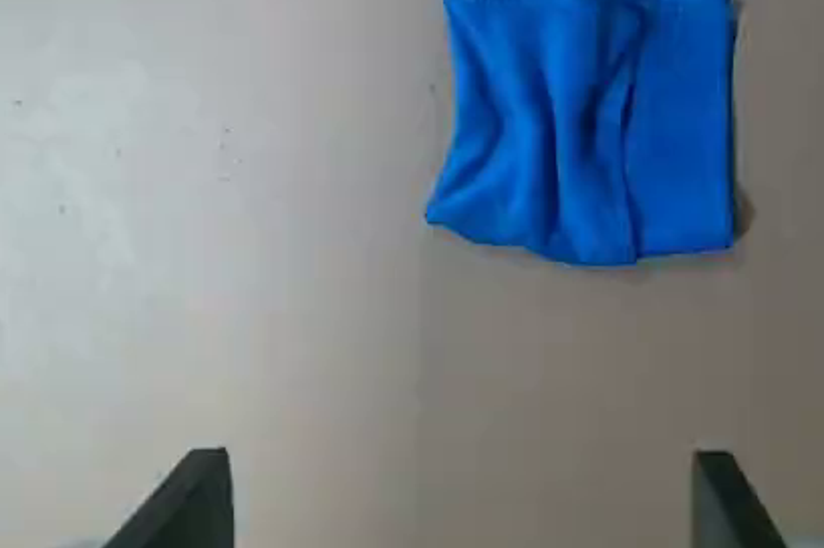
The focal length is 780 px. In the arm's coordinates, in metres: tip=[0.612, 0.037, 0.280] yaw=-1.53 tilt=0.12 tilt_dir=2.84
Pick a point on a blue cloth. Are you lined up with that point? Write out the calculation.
Blue cloth: at (591, 150)
Going straight down, the gripper lands at: (516, 176)
Offset right in the image ≈ 0.039 m
Offset up in the image ≈ 0.013 m
Image right, in the arm's axes = (cos(yaw), sin(yaw)) = (cos(-1.53), sin(-1.53)) = (0.041, -0.999)
Image up, in the arm's axes = (-sin(yaw), cos(yaw)) = (0.999, 0.041)
Move = offset right × image right + offset up × image up = 0.039 × (0.041, -0.999) + 0.013 × (0.999, 0.041) = (0.015, -0.038) m
Goal = tip + move = (0.612, 0.037) + (0.015, -0.038) = (0.627, -0.001) m
Distance to move = √(0.015² + (-0.038)²) = 0.041 m
Lined up (within 0.02 m)? 0.041 ≥ 0.02, so no
